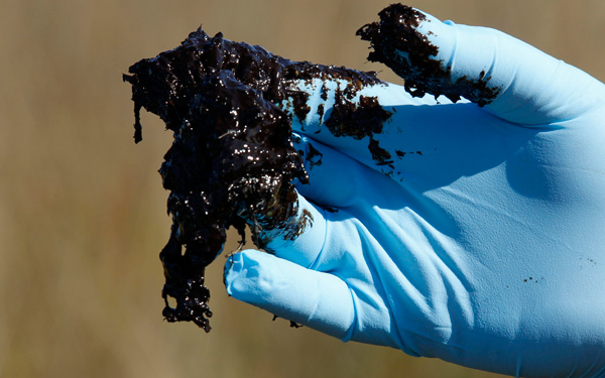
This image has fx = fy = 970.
how wide the oil-soaked debris at (x=232, y=149) is (inches)? Digits only.
3.0
